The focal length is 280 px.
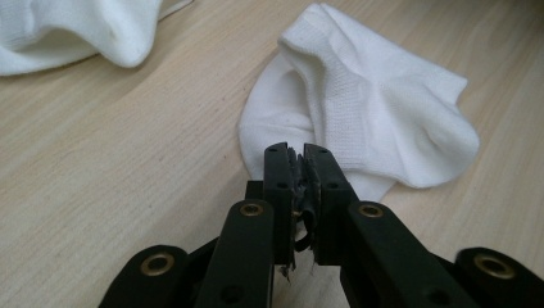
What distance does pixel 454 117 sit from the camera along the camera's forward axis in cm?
10.7

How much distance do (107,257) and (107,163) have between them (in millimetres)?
36

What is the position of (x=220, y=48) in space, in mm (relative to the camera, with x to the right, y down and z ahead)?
(-26, -54, 140)

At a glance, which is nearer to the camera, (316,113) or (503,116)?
(316,113)

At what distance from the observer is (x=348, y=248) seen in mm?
69

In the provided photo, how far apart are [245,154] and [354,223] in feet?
0.203

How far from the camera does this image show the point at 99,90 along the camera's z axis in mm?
122

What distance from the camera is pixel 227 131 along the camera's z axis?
0.400 ft

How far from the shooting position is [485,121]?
0.471 ft

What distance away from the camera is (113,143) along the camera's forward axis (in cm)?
11.3

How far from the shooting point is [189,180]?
0.364ft

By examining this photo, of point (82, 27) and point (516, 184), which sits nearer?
point (82, 27)

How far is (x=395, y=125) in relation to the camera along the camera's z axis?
10.6cm

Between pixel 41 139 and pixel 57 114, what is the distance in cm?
1.2

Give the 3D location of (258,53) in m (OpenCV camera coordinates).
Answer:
(-0.007, -0.052, 0.142)

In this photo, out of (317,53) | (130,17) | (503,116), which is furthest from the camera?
(503,116)

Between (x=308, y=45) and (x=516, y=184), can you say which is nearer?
(x=308, y=45)

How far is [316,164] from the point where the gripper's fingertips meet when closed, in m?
0.032

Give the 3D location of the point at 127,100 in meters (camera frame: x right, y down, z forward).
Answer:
(-0.064, -0.024, 0.122)

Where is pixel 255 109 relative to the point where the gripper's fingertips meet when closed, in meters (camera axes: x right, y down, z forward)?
(-0.017, -0.027, 0.010)

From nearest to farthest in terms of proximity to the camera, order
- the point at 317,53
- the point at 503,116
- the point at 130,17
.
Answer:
1. the point at 317,53
2. the point at 130,17
3. the point at 503,116

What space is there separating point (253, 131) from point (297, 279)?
5.9 cm

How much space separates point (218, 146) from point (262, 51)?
5.8cm

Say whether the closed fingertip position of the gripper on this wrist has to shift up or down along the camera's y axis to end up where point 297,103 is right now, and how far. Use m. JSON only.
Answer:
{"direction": "up", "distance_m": 0.028}

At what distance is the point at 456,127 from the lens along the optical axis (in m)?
0.110

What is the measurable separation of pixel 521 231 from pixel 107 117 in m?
0.185

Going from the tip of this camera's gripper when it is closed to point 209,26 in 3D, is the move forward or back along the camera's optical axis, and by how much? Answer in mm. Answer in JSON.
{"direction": "forward", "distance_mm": 32}
